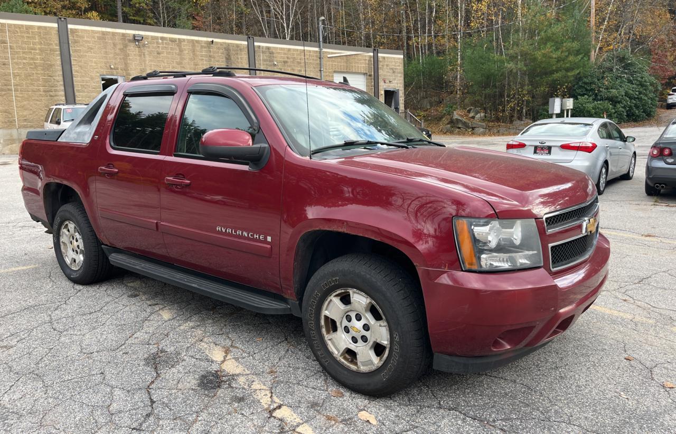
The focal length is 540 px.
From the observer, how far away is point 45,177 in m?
5.19

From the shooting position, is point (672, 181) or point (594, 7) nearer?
point (672, 181)

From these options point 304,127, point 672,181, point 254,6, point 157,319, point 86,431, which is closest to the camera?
point 86,431

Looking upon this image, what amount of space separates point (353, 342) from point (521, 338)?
91cm

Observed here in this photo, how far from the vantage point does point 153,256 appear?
4305 mm

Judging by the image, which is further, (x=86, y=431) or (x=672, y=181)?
(x=672, y=181)

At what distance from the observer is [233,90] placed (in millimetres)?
3652

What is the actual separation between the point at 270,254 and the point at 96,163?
6.99ft

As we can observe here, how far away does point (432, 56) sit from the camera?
1799 inches

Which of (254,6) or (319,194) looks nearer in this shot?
(319,194)

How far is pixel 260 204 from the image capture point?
131 inches

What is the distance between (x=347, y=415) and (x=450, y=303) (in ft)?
2.78

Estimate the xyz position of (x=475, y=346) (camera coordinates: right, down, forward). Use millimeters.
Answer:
(683, 644, 2656)

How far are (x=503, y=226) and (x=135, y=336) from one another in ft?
8.98

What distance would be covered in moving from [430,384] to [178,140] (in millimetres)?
2429

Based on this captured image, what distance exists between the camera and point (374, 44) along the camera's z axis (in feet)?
177

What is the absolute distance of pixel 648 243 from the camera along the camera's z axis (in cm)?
647

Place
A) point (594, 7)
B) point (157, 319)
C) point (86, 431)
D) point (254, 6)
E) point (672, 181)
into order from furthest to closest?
point (254, 6) > point (594, 7) > point (672, 181) > point (157, 319) > point (86, 431)

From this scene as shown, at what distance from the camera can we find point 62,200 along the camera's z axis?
17.7 ft

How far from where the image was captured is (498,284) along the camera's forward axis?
254 cm

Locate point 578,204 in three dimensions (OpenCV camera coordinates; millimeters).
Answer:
(1356, -73, 3023)

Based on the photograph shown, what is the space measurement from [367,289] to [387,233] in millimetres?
329

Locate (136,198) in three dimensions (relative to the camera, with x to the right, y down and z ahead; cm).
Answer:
(-158, -15, 418)
